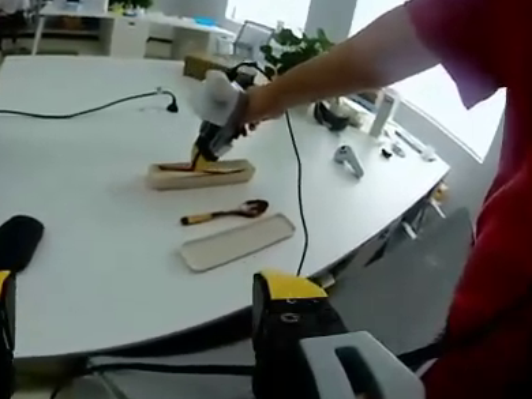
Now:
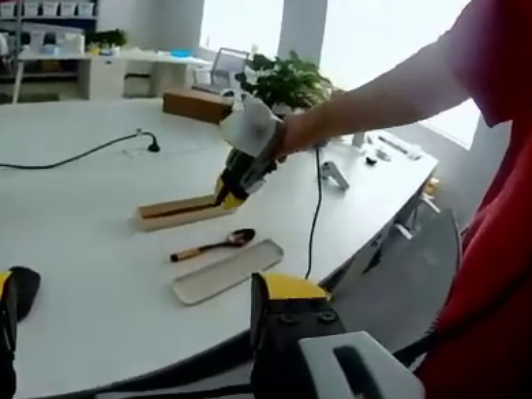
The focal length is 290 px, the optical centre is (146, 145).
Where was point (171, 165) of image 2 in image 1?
[188, 126]
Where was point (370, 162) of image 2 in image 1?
[385, 155]
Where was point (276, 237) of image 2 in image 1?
[289, 212]
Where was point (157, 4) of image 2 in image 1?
out of view
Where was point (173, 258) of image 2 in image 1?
[184, 221]
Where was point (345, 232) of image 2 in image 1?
[355, 220]
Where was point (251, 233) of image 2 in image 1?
[264, 205]
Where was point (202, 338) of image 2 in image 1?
[206, 308]
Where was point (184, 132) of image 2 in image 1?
hidden
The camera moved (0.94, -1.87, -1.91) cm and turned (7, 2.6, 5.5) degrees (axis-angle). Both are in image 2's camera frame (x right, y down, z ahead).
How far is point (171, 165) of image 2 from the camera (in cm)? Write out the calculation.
Match in image 1: (188, 126)
Lens distortion: small
Without the rotation = (188, 126) rotated by (-7, -2.6, -5.5) degrees = (174, 158)
Disparity in y = 158 - 165 = -7 px, too small to triangulate
Depth by eye ~ 80.5 cm
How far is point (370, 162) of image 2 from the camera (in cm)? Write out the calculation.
Match in image 1: (385, 155)
Lens distortion: too large to triangulate
Depth by eye ~ 95.7 cm
